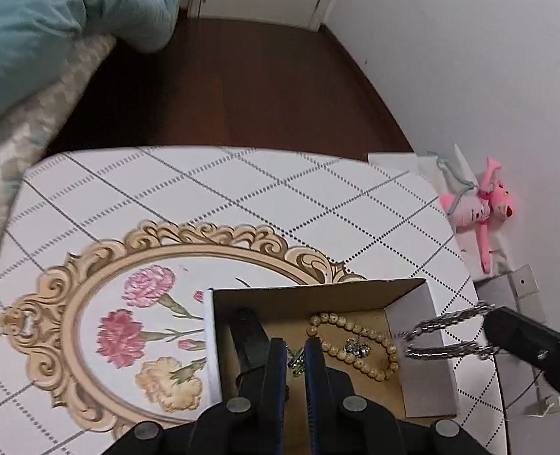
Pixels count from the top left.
So how much further back is pixel [365, 382] than pixel [198, 405], then?
Options: 0.021 meters | 0.037 meters
0.037 meters
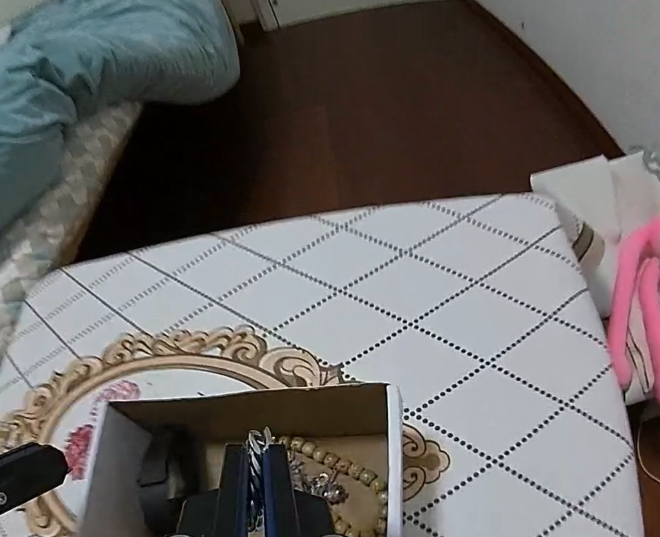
So how much further back is pixel [549, 35] than pixel [402, 298], then?
Options: 0.355 meters | 0.778 meters
0.778 meters
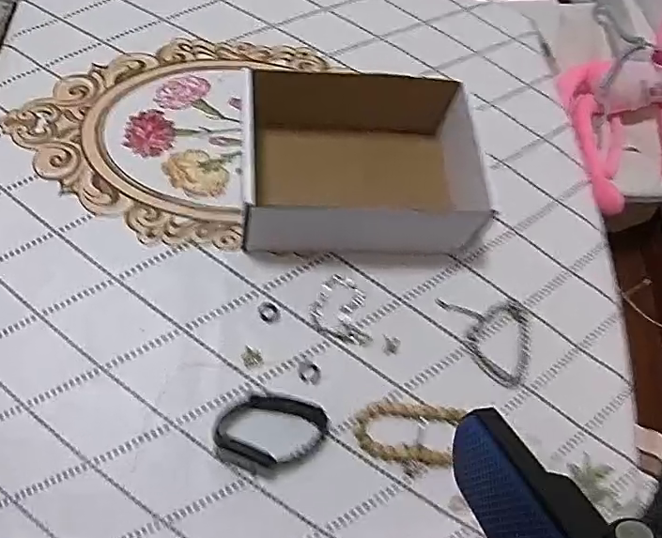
So how much further back is pixel [357, 273] than pixel [352, 482], then?
Options: 0.087 meters | 0.060 meters
0.060 meters
